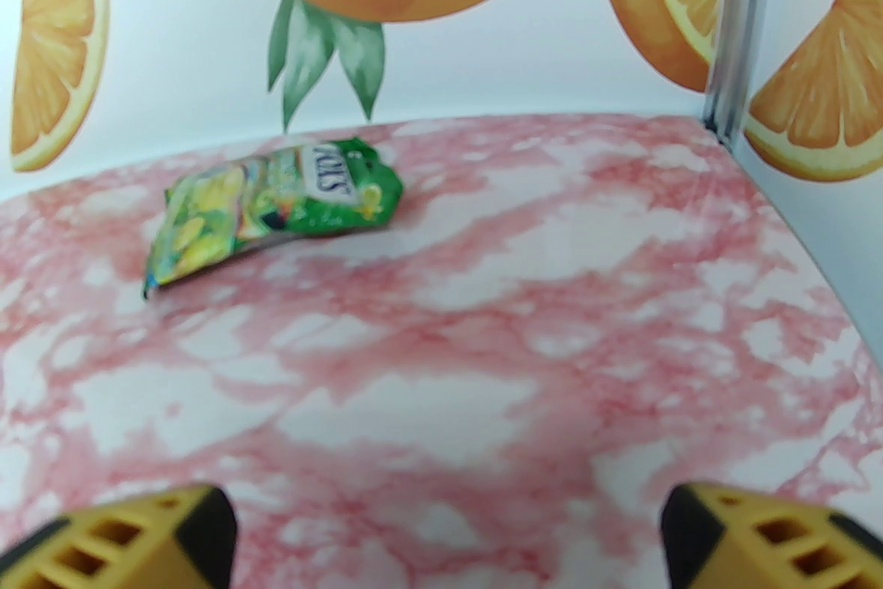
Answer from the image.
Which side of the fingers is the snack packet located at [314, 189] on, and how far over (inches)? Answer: Left by 3.1 inches
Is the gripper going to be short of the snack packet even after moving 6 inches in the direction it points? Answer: Yep
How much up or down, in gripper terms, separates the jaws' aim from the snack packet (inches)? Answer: Up by 0.2 inches
